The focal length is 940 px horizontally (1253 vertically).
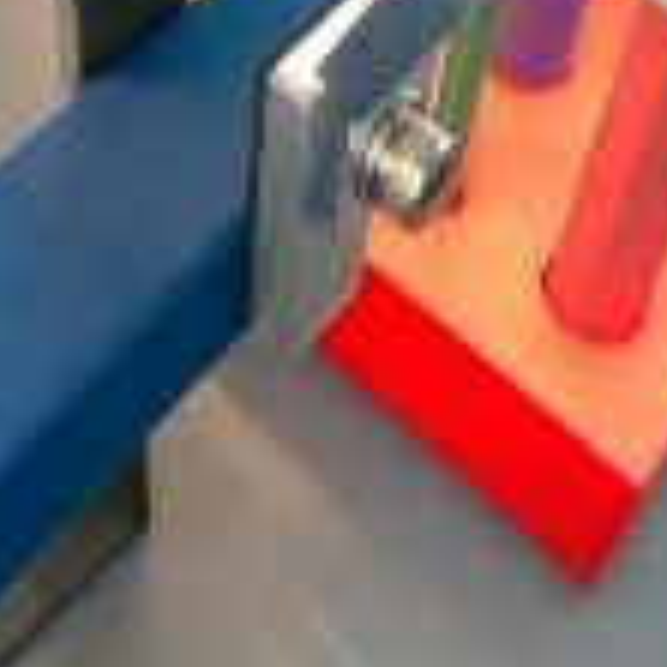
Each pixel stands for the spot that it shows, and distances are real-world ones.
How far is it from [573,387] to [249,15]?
19.9cm

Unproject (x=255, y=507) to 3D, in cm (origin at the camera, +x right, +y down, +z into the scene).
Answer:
(-2.8, 4.7, 33.8)

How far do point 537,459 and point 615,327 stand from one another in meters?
0.040

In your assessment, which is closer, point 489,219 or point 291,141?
point 291,141

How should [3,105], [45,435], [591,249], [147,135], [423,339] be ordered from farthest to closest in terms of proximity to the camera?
1. [3,105]
2. [423,339]
3. [591,249]
4. [147,135]
5. [45,435]

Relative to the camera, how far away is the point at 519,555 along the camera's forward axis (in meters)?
0.343

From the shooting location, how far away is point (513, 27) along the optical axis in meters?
0.379

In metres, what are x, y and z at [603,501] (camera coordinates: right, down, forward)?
(0.084, 0.041, 0.316)

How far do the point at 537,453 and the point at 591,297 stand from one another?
1.64 inches

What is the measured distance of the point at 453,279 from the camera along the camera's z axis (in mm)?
336

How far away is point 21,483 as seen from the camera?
10.5 centimetres

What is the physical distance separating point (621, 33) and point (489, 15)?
0.437ft

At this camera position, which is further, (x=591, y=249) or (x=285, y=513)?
(x=285, y=513)

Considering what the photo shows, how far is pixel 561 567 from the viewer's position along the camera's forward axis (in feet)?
1.126

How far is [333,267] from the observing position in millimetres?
129

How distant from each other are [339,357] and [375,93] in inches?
10.08

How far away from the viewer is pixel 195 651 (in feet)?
1.010

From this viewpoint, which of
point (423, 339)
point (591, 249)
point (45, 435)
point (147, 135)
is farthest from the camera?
point (423, 339)

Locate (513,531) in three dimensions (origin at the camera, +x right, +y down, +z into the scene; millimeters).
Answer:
(63, 53, 348)

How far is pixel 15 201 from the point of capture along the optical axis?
12.3 cm

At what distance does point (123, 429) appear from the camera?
119 mm

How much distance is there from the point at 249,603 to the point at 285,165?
22.4 centimetres

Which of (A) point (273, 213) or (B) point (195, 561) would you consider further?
(B) point (195, 561)
